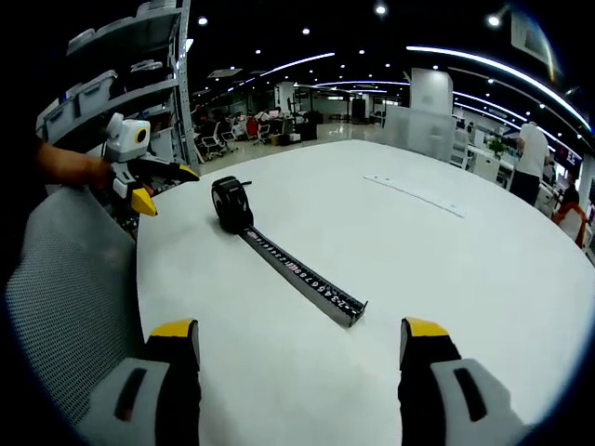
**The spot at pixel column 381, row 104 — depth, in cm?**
494.8 cm

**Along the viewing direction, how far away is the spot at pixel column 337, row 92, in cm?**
507.8 cm

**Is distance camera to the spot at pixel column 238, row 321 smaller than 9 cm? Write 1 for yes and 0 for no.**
0

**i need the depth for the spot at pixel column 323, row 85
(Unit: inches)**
202.2 in

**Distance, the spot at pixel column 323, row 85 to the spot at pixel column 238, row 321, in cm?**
697.1 cm

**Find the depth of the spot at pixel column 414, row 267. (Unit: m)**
0.239 m

